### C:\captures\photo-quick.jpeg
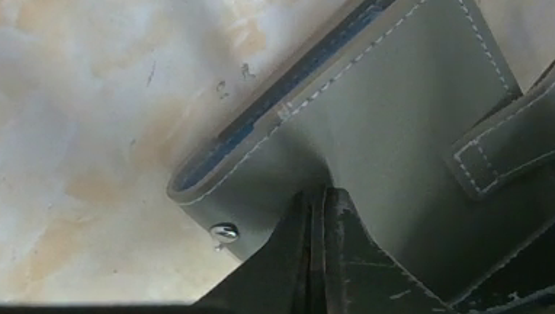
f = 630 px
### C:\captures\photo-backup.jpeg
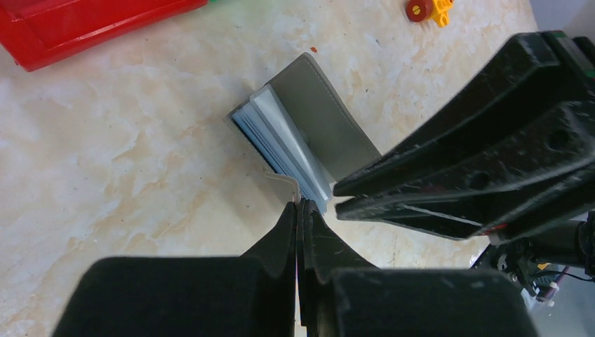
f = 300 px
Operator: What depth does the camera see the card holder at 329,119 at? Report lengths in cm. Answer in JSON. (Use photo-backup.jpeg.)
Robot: {"estimate_cm": 19.2}
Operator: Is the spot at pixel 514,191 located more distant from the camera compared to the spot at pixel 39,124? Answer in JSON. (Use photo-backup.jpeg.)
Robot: {"estimate": false}
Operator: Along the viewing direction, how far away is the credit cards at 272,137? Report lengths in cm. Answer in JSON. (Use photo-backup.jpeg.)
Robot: {"estimate_cm": 19.1}
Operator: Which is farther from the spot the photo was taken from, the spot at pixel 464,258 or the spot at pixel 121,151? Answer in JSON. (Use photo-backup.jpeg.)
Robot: {"estimate": "spot at pixel 464,258"}
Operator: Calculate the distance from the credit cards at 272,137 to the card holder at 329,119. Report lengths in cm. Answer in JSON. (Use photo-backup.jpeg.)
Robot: {"estimate_cm": 3.8}
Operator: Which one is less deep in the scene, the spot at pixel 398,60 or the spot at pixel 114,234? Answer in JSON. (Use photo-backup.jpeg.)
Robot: {"estimate": "spot at pixel 114,234"}
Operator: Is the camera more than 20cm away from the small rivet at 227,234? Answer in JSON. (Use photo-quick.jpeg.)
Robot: {"estimate": false}
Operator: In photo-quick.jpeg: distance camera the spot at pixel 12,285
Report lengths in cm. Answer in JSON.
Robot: {"estimate_cm": 14.0}
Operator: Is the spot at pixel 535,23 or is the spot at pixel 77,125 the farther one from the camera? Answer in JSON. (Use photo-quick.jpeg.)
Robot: {"estimate": "spot at pixel 535,23"}
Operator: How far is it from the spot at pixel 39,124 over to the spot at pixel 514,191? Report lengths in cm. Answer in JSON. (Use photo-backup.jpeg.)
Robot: {"estimate_cm": 27.1}
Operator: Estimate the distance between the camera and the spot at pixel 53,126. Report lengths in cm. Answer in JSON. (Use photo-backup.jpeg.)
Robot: {"estimate_cm": 19.0}
